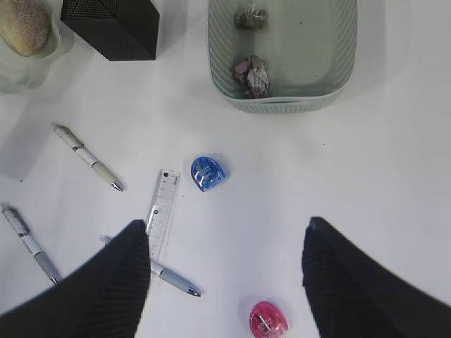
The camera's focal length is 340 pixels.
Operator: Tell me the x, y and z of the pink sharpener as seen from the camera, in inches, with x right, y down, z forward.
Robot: (1.7, 7.2, 15.2)
